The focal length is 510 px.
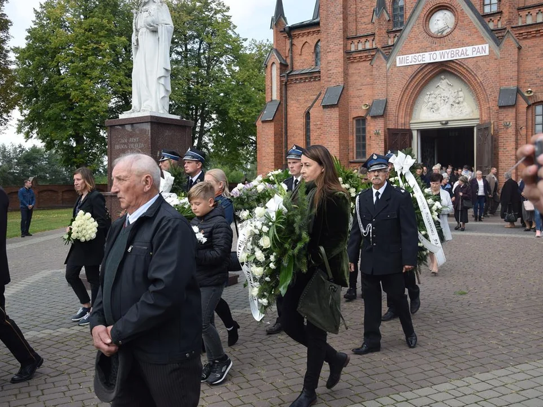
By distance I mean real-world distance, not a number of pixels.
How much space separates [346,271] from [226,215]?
1.81 m

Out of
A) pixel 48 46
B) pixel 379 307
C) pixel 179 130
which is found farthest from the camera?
pixel 48 46

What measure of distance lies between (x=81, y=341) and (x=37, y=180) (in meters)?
35.6

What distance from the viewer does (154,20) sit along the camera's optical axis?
982 cm

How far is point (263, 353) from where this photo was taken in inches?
223

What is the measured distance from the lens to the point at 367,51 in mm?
26336

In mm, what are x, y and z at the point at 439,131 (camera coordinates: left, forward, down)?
(-9229, 28179, -3959)

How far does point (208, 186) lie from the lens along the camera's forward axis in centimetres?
494

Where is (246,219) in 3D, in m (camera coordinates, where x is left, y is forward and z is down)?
(0.24, 4.78, 0.15)

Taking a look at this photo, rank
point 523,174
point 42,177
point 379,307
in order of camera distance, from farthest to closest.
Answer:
point 42,177 > point 379,307 > point 523,174

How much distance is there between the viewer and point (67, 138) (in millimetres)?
33080

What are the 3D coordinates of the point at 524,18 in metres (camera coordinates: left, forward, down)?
(-11.03, 22.53, -8.10)

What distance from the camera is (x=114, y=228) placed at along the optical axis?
3197mm

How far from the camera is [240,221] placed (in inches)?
248

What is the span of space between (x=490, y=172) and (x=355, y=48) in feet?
31.6

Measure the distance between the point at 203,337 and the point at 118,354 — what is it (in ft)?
7.48

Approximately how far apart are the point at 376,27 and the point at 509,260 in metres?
17.9

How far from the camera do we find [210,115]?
3768cm

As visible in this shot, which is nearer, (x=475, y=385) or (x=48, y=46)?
(x=475, y=385)

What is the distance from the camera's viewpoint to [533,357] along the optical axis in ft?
17.6

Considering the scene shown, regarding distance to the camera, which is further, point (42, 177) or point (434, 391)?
point (42, 177)

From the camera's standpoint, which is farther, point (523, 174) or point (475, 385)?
point (475, 385)

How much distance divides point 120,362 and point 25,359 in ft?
9.19
